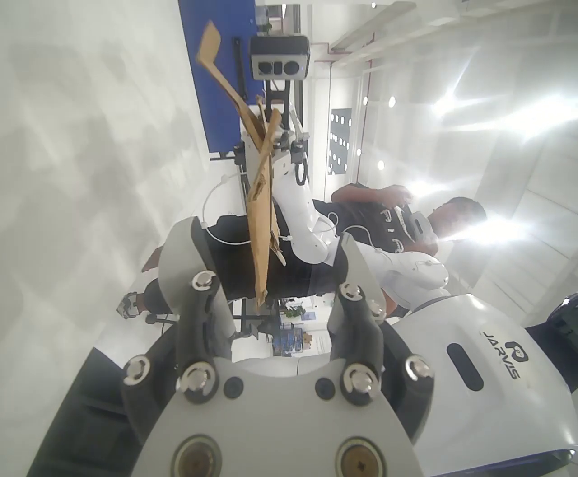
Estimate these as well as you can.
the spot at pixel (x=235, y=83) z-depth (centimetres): 54.5
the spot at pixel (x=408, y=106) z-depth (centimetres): 510.5
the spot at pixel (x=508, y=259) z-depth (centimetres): 351.0
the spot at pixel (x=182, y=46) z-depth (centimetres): 41.4
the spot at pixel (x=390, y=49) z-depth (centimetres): 526.0
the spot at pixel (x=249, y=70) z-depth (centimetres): 54.3
